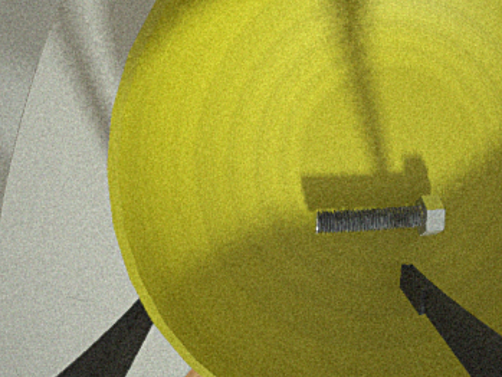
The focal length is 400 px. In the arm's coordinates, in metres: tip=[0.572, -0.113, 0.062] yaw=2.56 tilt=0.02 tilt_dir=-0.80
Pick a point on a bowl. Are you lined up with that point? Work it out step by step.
Bowl: at (366, 107)
Where the gripper would land: (287, 272)
Offset right in the image: about 0.028 m
Offset up in the image: about 0.059 m
Image right, in the arm's axes = (cos(yaw), sin(yaw)) = (cos(2.56), sin(2.56)) = (-0.836, 0.549)
Image up, in the arm's axes = (-sin(yaw), cos(yaw)) = (-0.549, -0.836)
Move = offset right * image right + offset up * image up = 0.028 * (-0.836, 0.549) + 0.059 * (-0.549, -0.836) = (-0.056, -0.034) m
New position = tip + move = (0.572, -0.113) + (-0.056, -0.034) = (0.516, -0.147) m
Length of the move = sqrt((-0.056)^2 + (-0.034)^2) = 0.066 m
Lined up (within 0.02 m)? 0.066 >= 0.02, so no
